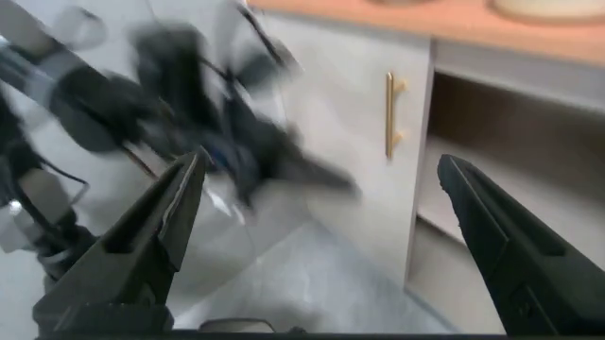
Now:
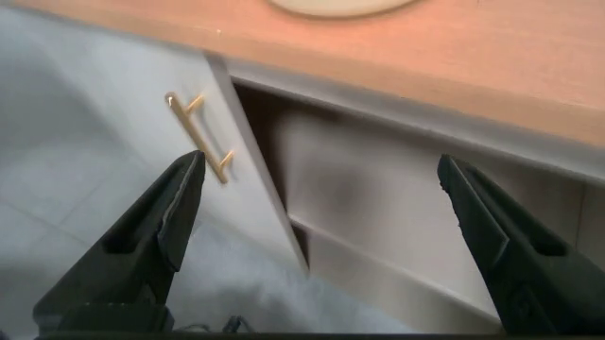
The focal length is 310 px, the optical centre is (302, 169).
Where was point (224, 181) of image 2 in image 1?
[390, 158]
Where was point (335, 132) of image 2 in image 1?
[471, 154]
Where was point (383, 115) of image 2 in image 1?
[576, 95]
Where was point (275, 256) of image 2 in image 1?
[379, 257]
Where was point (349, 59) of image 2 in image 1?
[579, 39]
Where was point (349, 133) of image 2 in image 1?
[484, 158]
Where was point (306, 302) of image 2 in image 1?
[394, 313]
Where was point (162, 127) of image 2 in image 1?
[346, 109]
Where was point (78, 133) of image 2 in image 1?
[265, 110]
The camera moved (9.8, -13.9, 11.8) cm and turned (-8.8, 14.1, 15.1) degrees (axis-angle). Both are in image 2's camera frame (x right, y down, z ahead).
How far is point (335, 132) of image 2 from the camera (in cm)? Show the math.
In image 1: (471, 154)
Lens distortion: small
With the camera's turn undone = (471, 154) rotated by (8.8, -14.1, -15.1) degrees = (371, 78)
Shift in y = 78 - 132 = -54 px
Pixels from centre = 78 - 169 = -91 px
Depth = (focal length · move down - pixels from centre · move ahead) / shift = (310 · (-13.9) - (-91) · 11.8) / (-54) = (-4309 - (-1073.8)) / (-54) = -3235.2 / (-54) = 59.9 cm
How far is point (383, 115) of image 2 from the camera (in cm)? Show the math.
In image 1: (576, 95)
Lens distortion: small
With the camera's turn undone = (576, 95) rotated by (8.8, -14.1, -15.1) degrees = (445, 4)
Shift in y = 4 - 115 = -111 px
Pixels from centre = 4 - 169 = -165 px
Depth = (focal length · move down - pixels from centre · move ahead) / shift = (310 · (-13.9) - (-165) · 11.8) / (-111) = (-4309 - (-1947)) / (-111) = -2362 / (-111) = 21.3 cm
